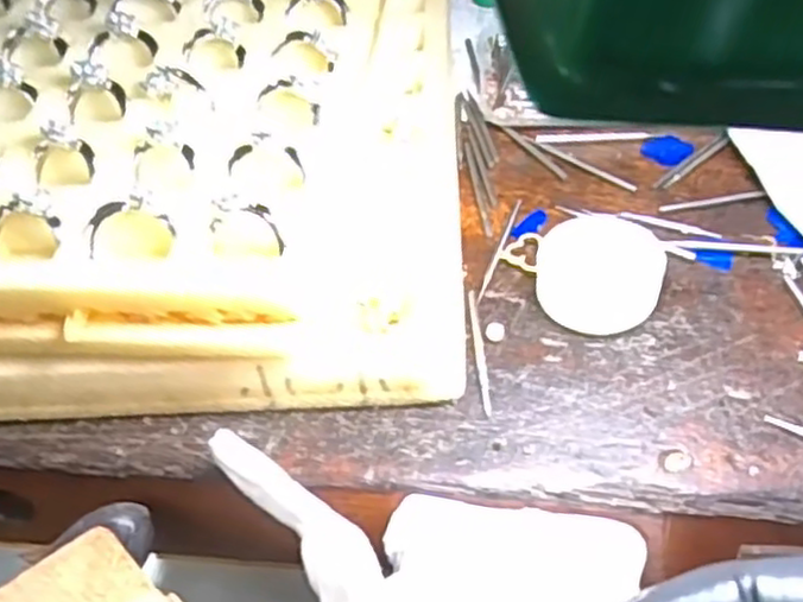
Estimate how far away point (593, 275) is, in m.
0.204
